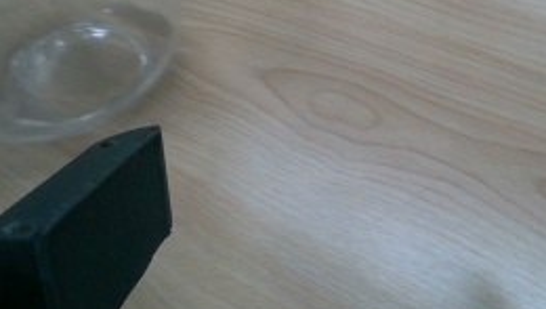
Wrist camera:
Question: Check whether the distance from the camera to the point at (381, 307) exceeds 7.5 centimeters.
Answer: yep

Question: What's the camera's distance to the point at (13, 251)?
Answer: roughly 6.1 centimeters

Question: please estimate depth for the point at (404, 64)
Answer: roughly 15.9 centimeters

